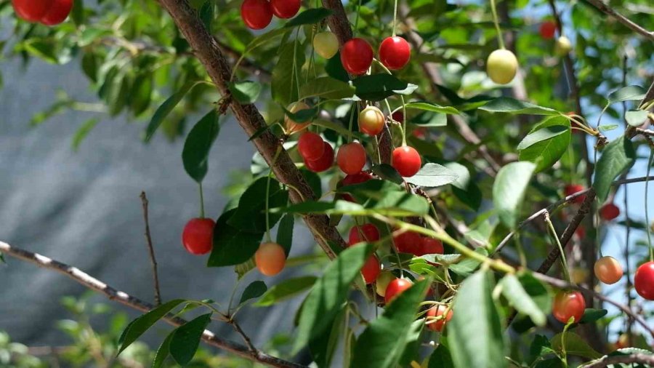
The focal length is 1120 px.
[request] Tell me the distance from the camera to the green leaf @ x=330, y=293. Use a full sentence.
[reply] In this image, the depth of the green leaf @ x=330, y=293 is roughly 22.0 in.
